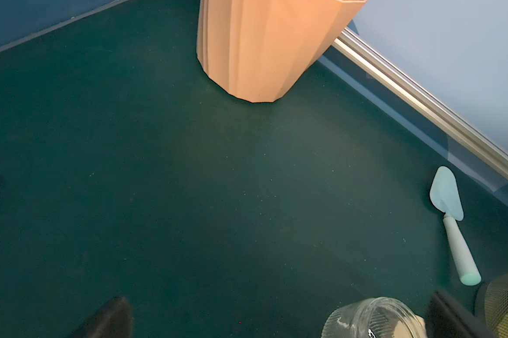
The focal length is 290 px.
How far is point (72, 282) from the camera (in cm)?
22.0
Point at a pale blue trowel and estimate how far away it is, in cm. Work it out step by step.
Position in the image: (444, 195)
Edge pixels: (437, 169), (467, 285)
Size in pixels = √((467 − 437)² + (285 − 169)²) = 120 px
Actual size ≈ 18.3 cm
Distance = focal length × actual size / size in pixels = 290 × 18.3 / 120 = 44.2 cm
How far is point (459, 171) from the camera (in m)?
0.566
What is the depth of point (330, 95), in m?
0.510
